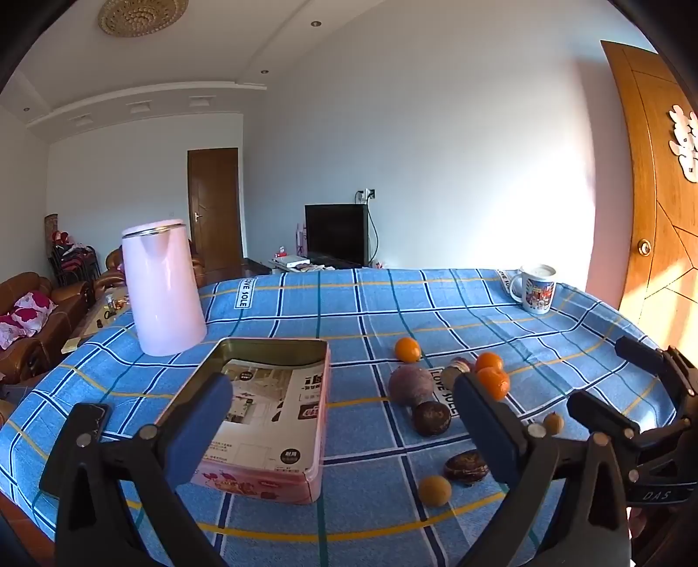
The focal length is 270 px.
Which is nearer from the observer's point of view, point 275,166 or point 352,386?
point 352,386

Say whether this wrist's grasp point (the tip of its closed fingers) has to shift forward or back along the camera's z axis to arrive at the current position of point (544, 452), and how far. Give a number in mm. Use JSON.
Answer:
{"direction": "back", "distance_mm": 80}

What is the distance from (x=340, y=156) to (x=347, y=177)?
0.224m

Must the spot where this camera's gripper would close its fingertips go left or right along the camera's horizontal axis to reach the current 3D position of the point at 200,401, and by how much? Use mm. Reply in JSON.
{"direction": "left", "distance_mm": 49}

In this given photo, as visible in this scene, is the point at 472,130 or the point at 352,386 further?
the point at 472,130

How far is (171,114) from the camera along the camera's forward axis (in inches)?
111.40

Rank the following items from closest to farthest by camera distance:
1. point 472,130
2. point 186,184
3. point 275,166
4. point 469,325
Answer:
point 469,325 < point 472,130 < point 275,166 < point 186,184

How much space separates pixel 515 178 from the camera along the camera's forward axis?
1.018 metres

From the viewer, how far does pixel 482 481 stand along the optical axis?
167 mm

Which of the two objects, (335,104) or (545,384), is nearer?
(545,384)

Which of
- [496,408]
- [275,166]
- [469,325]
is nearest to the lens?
[496,408]

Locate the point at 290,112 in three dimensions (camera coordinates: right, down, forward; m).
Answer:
(-0.574, -2.104, 2.442)

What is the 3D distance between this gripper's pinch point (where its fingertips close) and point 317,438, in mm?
96

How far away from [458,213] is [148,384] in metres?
1.534

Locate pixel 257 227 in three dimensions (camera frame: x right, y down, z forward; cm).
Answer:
(-128.4, -108.1, 382.0)

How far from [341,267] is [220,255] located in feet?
9.968

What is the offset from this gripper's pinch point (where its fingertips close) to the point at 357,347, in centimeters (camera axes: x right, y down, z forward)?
(2.4, 4.0, 27.1)

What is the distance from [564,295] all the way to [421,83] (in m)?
1.538

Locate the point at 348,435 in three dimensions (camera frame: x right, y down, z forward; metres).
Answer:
(0.007, 0.135, 0.240)

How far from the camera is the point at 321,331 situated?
0.454 meters

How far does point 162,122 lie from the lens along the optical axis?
2.796 m

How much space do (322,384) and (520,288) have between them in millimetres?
549

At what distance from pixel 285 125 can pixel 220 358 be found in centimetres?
312.1

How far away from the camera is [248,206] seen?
4002 mm

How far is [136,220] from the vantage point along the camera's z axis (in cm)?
303.3

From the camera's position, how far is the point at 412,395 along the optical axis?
0.256 meters

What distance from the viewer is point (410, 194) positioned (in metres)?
1.581
